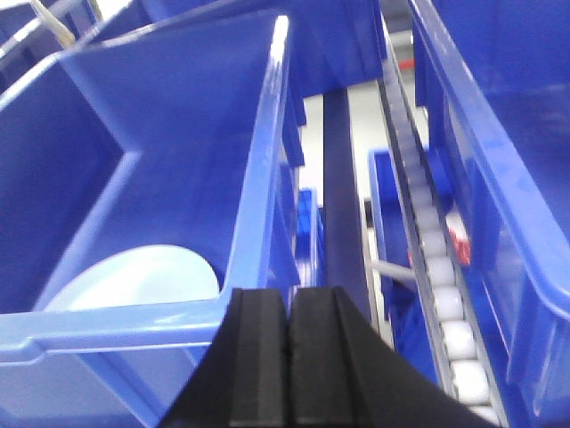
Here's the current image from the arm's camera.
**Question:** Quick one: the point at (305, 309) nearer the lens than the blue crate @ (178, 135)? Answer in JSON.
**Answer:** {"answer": true}

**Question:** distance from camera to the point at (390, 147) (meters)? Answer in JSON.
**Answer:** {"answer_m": 0.608}

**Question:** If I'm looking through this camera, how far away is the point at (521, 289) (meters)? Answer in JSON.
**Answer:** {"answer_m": 0.256}

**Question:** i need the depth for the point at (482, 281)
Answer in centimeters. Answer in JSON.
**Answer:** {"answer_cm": 41.7}

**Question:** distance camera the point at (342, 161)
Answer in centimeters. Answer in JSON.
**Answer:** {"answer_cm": 53.9}

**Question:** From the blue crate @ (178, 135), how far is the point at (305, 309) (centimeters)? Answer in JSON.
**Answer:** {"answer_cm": 61.4}

